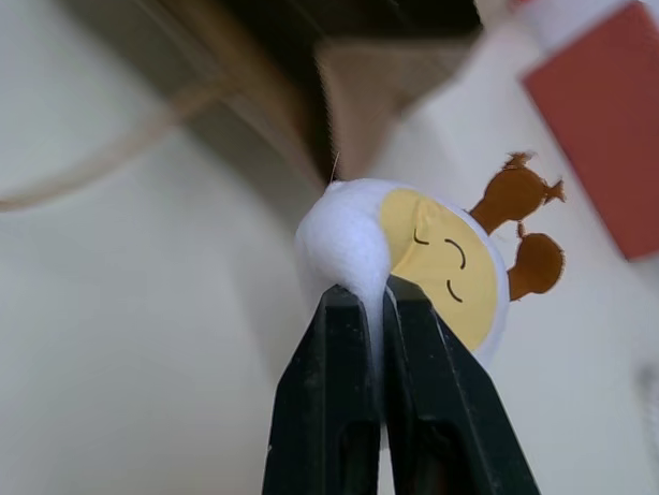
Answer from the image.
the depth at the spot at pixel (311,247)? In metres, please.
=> 0.100 metres.
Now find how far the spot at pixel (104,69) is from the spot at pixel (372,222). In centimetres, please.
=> 15.4 centimetres.
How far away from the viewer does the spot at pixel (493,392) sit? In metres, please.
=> 0.063 metres.
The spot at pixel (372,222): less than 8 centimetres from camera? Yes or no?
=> No.
